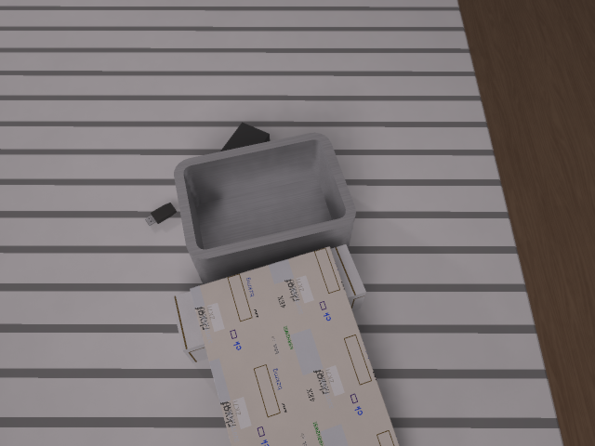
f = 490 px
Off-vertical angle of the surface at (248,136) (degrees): 90
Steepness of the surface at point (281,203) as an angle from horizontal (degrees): 0
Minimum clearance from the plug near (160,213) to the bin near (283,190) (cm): 1
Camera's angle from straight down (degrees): 29
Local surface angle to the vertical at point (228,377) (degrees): 77
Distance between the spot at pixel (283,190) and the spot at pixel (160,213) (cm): 11
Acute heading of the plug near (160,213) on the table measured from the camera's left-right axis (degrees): 36
